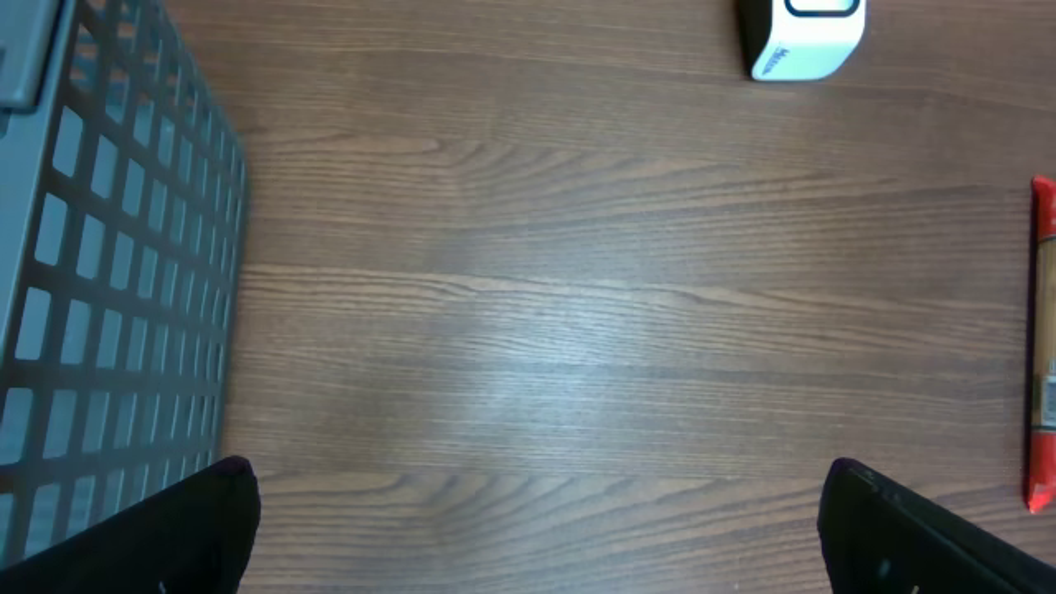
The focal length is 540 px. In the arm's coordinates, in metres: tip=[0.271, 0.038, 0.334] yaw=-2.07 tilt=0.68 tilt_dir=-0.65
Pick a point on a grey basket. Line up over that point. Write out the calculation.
Grey basket: pixel (122, 165)
Where the gripper would land: (479, 433)
Error right in the picture ≈ -0.173 m
Error up in the picture ≈ 0.125 m
Picture right, in the arm's axes = (cos(yaw), sin(yaw)) = (cos(-2.07), sin(-2.07)) = (-0.479, -0.878)
Picture up, in the arm's axes = (-sin(yaw), cos(yaw)) = (0.878, -0.479)
Move = error right · picture right + error up · picture up = -0.173 · (-0.479, -0.878) + 0.125 · (0.878, -0.479) = (0.193, 0.092) m
Goal = tip + move = (0.271, 0.038) + (0.193, 0.092) = (0.464, 0.130) m
Distance to move = √(0.193² + 0.092²) = 0.214 m
Lined up before moving (within 0.02 m)? 0.214 ≥ 0.02, so no
